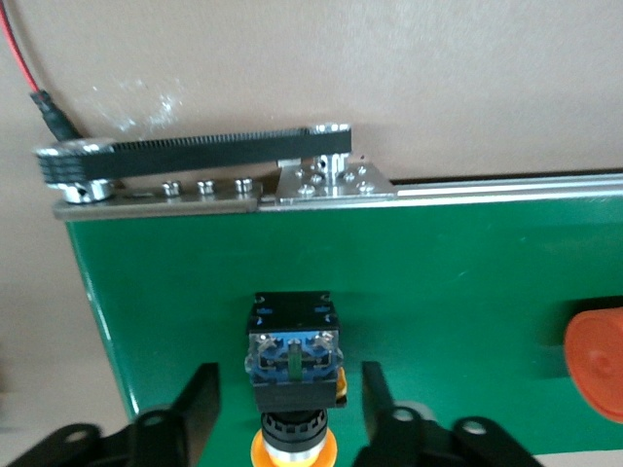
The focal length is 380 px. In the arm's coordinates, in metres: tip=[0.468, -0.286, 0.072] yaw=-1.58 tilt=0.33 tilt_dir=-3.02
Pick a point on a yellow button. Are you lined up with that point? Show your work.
Yellow button: at (293, 365)
Spot straight below the gripper: (290, 380)
Error right in the image ≈ 0.003 m
Error up in the image ≈ 0.022 m
Image right, in the arm's axes = (cos(yaw), sin(yaw)) = (cos(-1.58), sin(-1.58)) = (-0.009, -1.000)
Image up, in the arm's axes = (-sin(yaw), cos(yaw)) = (1.000, -0.009)
Move = error right × image right + error up × image up = 0.003 × (-0.009, -1.000) + 0.022 × (1.000, -0.009) = (0.022, -0.003) m
New position = tip + move = (0.468, -0.286) + (0.022, -0.003) = (0.490, -0.289) m
Length of the move = √(0.022² + (-0.003)²) = 0.022 m
Lined up (within 0.02 m)? 0.022 ≥ 0.02, so no
